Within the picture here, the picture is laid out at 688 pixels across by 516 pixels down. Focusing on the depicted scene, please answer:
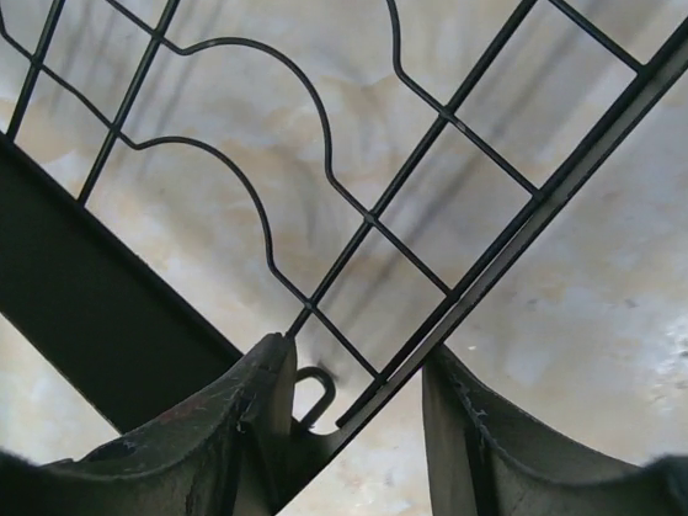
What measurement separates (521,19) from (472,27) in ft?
0.046

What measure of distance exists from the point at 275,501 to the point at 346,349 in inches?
3.40

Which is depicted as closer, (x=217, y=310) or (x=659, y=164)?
(x=659, y=164)

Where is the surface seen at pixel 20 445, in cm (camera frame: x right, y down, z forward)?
(-17.0, 9.8, 28.2)

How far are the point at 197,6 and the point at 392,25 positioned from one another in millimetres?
71

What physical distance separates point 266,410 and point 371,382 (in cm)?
9.7

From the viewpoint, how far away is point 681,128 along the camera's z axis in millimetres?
140

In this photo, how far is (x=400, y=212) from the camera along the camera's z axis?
6.90 inches

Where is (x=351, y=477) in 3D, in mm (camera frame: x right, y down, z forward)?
(3, 86, 206)

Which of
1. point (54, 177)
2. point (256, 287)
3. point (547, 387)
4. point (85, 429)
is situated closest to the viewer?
point (547, 387)

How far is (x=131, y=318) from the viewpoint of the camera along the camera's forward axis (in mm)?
181

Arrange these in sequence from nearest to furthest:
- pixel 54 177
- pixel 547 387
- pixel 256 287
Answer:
1. pixel 547 387
2. pixel 256 287
3. pixel 54 177

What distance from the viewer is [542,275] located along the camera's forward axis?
0.531 feet

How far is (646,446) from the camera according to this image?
0.160 m

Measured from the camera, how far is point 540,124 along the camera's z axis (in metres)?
0.153

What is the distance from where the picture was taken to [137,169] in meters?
0.213

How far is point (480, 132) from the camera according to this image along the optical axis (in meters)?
0.160

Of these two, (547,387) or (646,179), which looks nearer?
(646,179)

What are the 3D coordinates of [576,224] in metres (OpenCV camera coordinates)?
(0.069, -0.010, 0.155)

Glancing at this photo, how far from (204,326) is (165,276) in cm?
3.6

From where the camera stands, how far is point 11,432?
28.2 cm

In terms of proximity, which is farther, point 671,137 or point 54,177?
point 54,177

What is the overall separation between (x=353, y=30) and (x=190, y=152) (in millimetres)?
76
